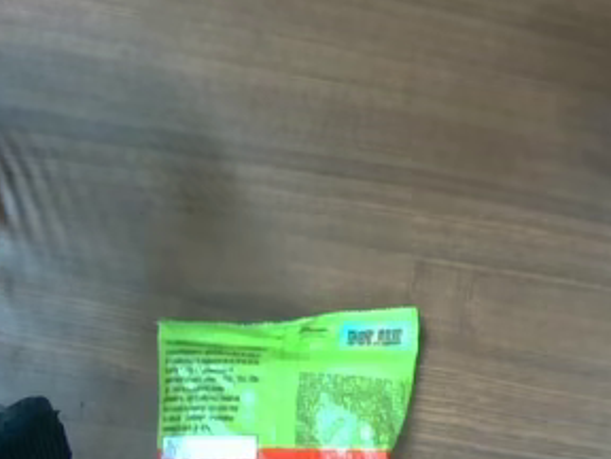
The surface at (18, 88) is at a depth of 44.6 centimetres.
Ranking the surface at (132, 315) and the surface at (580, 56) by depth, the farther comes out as the surface at (580, 56).
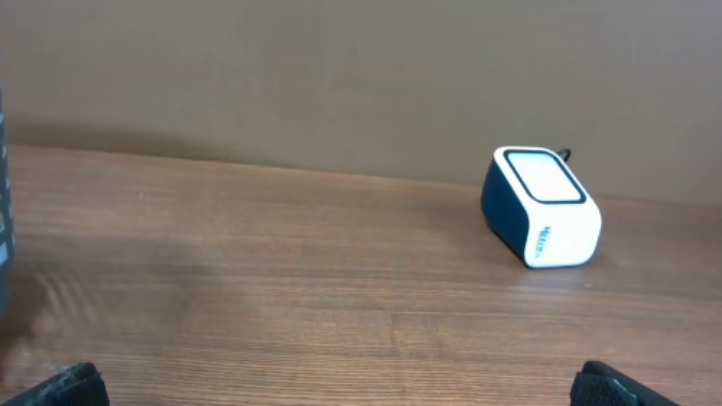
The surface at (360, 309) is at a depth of 38.8 centimetres.
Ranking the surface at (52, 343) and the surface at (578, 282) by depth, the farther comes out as the surface at (578, 282).
